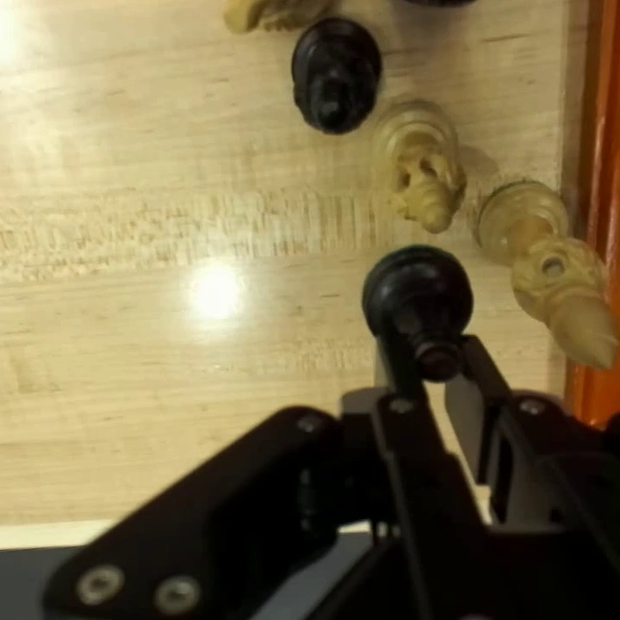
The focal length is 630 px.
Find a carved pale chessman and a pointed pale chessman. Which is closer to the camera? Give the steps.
Carved pale chessman: pixel (423, 179), depth ≈ 16.3 cm
Pointed pale chessman: pixel (522, 231), depth ≈ 19.5 cm
Compare the depths: 16.3 < 19.5
Closer: carved pale chessman
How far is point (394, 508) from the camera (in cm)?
9.1
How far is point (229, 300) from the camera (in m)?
0.242
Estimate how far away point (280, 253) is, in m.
0.231
